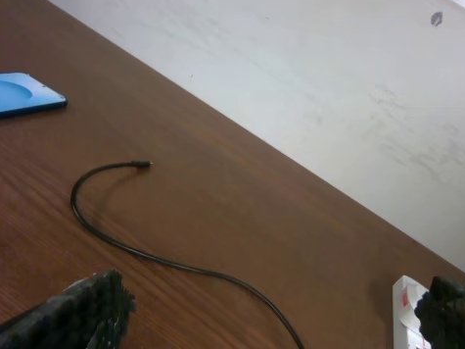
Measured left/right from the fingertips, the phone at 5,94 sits 31.4 cm to the left.
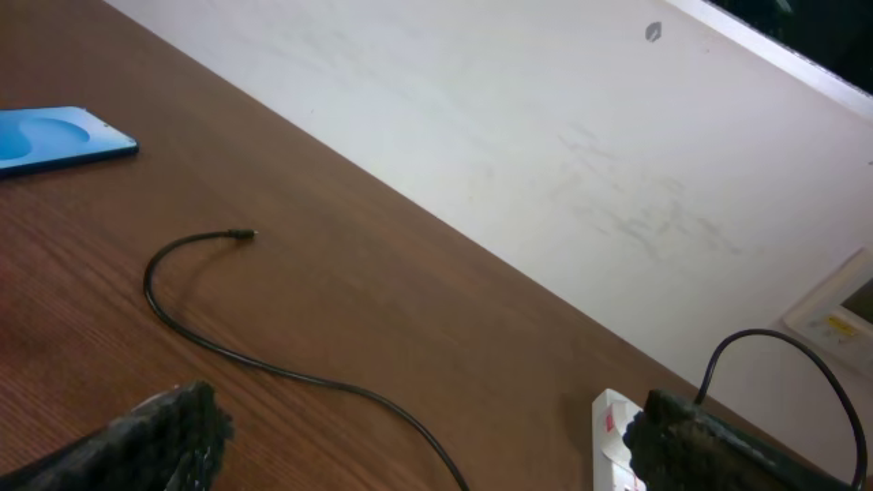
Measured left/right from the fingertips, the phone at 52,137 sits 31.4 cm to the left.
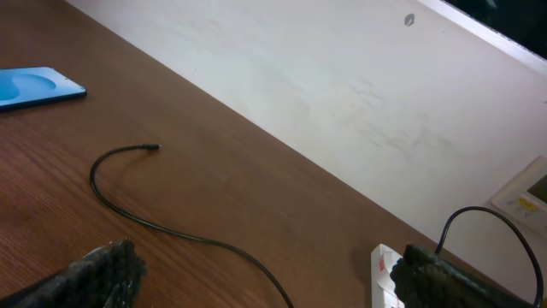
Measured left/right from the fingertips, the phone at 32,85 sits 31.4 cm to the left.
